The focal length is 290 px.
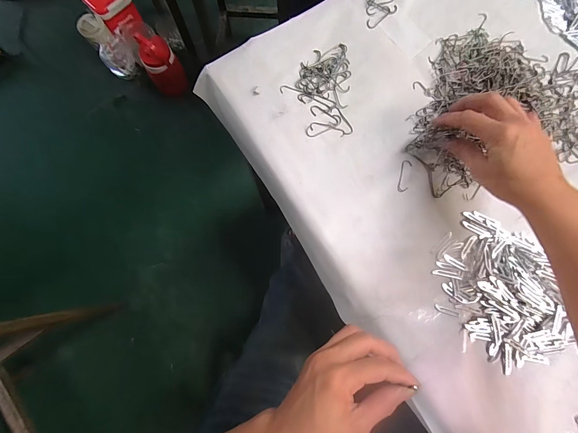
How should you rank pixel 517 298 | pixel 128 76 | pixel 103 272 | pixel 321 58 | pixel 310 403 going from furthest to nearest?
pixel 103 272 > pixel 128 76 > pixel 321 58 > pixel 517 298 > pixel 310 403

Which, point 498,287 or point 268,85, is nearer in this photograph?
point 498,287

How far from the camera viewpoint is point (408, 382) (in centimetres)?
24.2

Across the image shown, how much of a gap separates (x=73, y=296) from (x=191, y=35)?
1.302 m

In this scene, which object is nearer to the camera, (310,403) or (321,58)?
(310,403)

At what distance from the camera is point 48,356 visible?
107.5 cm

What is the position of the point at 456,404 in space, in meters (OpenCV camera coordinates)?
(0.187, 0.210, 0.326)

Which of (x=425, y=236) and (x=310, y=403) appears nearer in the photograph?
(x=310, y=403)

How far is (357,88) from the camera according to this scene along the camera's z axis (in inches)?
15.45

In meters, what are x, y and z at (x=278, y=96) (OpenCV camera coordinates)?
(-0.014, -0.160, 0.389)

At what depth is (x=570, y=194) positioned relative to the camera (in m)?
0.253

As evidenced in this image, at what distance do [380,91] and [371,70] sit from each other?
33 mm

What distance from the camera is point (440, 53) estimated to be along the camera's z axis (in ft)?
1.323

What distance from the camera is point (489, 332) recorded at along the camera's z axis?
0.336 m

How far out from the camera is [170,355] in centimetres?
118.3

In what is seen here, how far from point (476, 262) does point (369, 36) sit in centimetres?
32.8

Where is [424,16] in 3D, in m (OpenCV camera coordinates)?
(0.192, -0.283, 0.413)

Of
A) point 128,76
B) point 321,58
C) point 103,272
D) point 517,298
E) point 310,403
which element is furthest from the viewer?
point 103,272

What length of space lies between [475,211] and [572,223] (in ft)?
0.408

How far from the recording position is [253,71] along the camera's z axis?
1.288 feet

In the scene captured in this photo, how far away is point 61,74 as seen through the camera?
1340mm

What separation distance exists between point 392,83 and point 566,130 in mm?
235

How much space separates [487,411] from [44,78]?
1.887m
